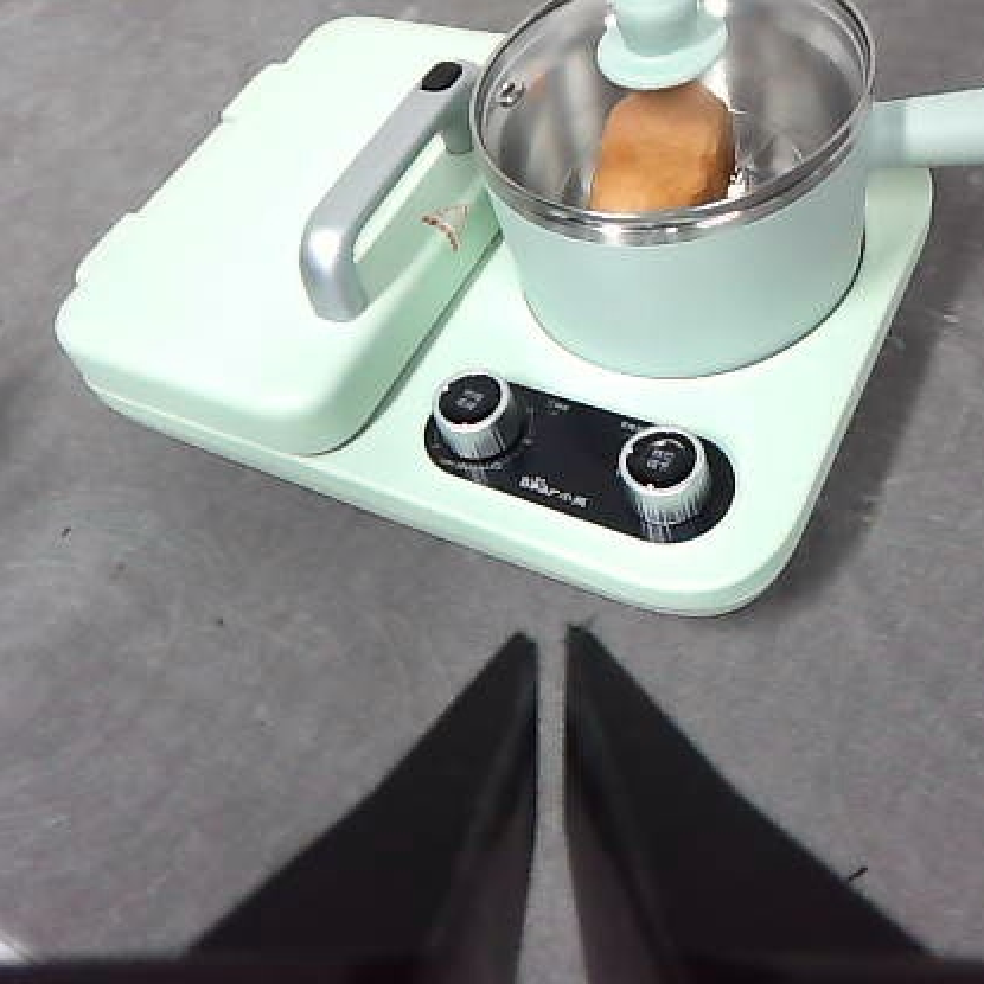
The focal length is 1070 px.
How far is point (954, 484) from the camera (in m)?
0.446
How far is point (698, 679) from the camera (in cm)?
41.9
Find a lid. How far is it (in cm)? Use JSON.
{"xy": [776, 46], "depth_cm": 43.3}
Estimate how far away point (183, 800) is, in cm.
43.5
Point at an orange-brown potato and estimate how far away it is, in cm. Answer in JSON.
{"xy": [665, 143], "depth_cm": 40.7}
